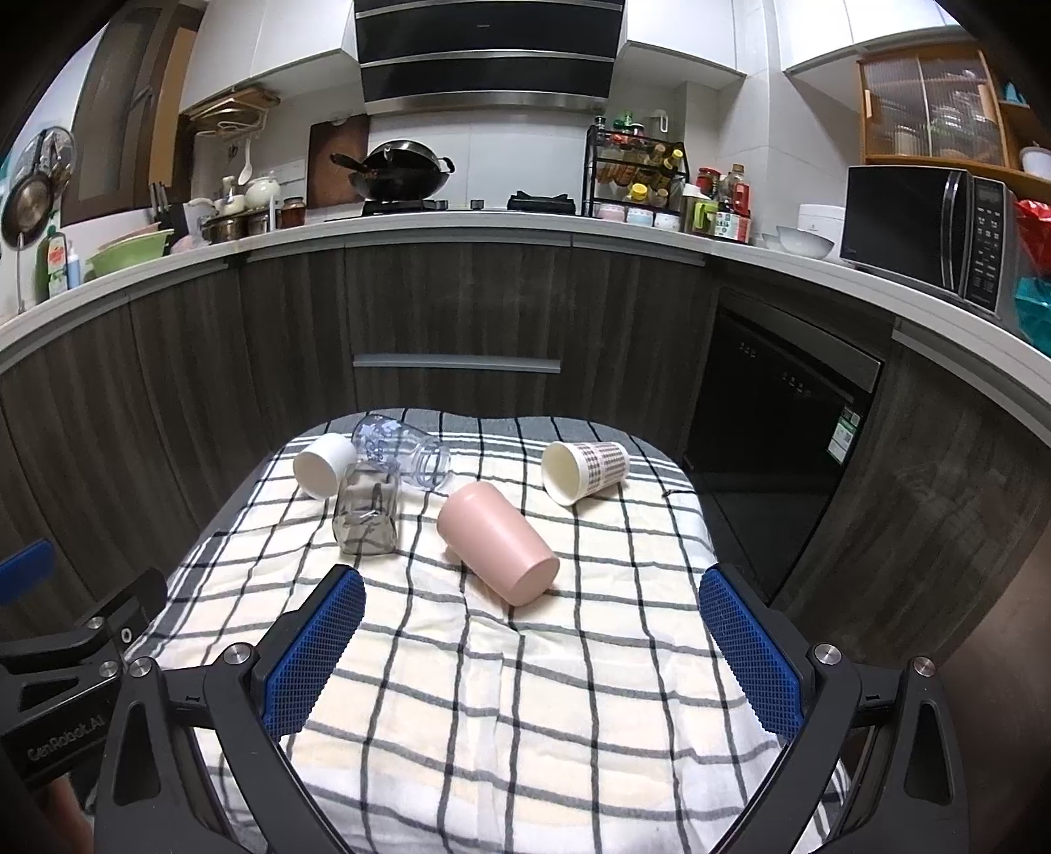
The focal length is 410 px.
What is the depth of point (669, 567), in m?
0.395
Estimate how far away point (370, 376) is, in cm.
108.8
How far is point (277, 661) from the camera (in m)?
0.064
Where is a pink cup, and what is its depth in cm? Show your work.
Location: (479, 523)
Endpoints: (451, 495), (543, 591)
Span in pixels = sqrt((543 - 451)^2 + (591 - 495)^2) = 133 px
Real span ≈ 12.0 cm
Depth = focal length * real span / span in pixels = 410 * 12.0 / 133 = 37.0 cm
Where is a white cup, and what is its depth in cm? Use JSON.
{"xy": [319, 466], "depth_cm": 42.2}
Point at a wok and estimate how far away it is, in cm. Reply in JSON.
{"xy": [402, 170], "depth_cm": 93.5}
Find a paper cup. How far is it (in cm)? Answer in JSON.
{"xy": [578, 470], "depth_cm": 43.9}
